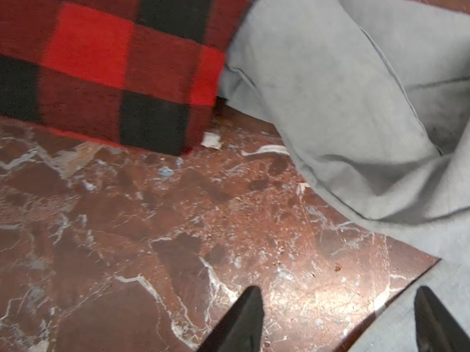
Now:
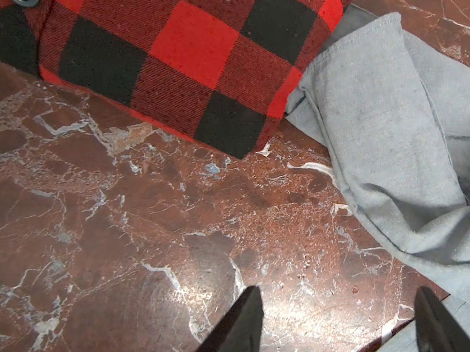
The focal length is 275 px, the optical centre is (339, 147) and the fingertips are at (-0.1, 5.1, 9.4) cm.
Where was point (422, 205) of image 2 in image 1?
[389, 166]
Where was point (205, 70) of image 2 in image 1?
[106, 70]
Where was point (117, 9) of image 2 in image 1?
out of view
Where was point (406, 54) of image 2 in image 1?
[336, 4]
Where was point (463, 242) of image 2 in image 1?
[433, 196]
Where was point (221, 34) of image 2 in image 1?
[114, 28]
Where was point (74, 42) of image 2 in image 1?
out of view
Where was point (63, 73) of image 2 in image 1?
out of view
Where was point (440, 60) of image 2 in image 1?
[387, 4]
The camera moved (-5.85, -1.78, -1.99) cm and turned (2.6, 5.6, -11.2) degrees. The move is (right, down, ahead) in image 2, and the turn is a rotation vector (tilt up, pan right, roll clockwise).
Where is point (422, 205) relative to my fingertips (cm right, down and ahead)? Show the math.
In image 1: (389, 166)
Lens distortion: small
With the camera's turn undone = (389, 166) rotated by (-2.6, -5.6, 11.2) degrees = (356, 185)
Parallax in x = 356 - 422 = -66 px
Pixels from centre = 356 - 339 = 17 px
Depth = (focal length · move right - pixels from centre · move ahead) / parallax = (275 · (-5.85) - 17 · (-1.99)) / (-66) = (-1608.75 - (-33.83)) / (-66) = -1574.92 / (-66) = 23.9 cm
Right of the camera ≈ 7.2 cm
Down from the camera ≈ 4.7 cm
Offset = (right, down, depth) - fingertips = (7.2, 4.7, 23.9) - (-0.1, 5.1, 9.4) = (7.3, -0.4, 14.5) cm
Between the fingers? no
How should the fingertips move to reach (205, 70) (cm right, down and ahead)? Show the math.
In image 1: (106, 70)
Lens distortion: small
With the camera's turn undone = (106, 70) rotated by (-2.6, -5.6, 11.2) degrees = (81, 27)
Parallax in x = 81 - 205 = -124 px
Pixels from centre = 81 - 339 = -258 px
Depth = (focal length · move right - pixels from centre · move ahead) / parallax = (275 · (-5.85) - (-258) · (-1.99)) / (-124) = (-1608.75 - 513.42) / (-124) = -2122.17 / (-124) = 17.1 cm
Right of the camera ≈ -8.3 cm
Down from the camera ≈ -4.5 cm
Offset = (right, down, depth) - fingertips = (-8.3, -4.5, 17.1) - (-0.1, 5.1, 9.4) = (-8.2, -9.6, 7.7) cm
Between the fingers? no
